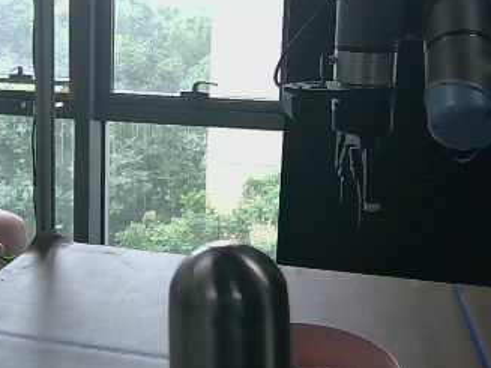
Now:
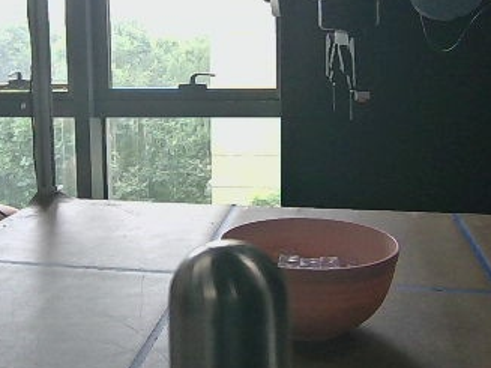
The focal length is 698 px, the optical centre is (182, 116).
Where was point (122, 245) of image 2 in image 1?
[120, 314]
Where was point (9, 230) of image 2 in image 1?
[7, 286]
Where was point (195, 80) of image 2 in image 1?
[198, 88]
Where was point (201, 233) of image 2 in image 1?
hidden
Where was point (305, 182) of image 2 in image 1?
[304, 206]
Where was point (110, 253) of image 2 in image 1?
[108, 325]
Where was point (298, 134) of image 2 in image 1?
[299, 158]
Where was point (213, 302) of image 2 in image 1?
moved
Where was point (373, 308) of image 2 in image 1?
out of view
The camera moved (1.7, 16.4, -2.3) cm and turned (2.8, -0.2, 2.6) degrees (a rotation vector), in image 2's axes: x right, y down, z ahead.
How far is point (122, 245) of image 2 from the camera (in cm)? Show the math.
In image 1: (120, 314)
Lens distortion: small
With the camera's turn undone = (120, 314) rotated by (-2.8, 0.2, -2.6) degrees = (131, 354)
Disparity in y = 354 - 245 = 109 px
Pixels from centre = 354 - 116 = 238 px
Depth = (focal length · move down - pixels from centre · move ahead) / disparity = (698 · 16.4 - 238 · (-2.3)) / 109 = (11447.2 - (-547.4)) / 109 = 11994.6 / 109 = 110.0 cm
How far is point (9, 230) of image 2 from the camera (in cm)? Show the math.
In image 1: (7, 286)
Lens distortion: small
With the camera's turn undone = (7, 286) rotated by (-2.8, 0.2, -2.6) degrees = (16, 330)
Disparity in y = 330 - 230 = 100 px
Pixels from centre = 330 - 116 = 214 px
Depth = (focal length · move down - pixels from centre · move ahead) / disparity = (698 · 16.4 - 214 · (-2.3)) / 100 = (11447.2 - (-492.2)) / 100 = 11939.4 / 100 = 119.4 cm
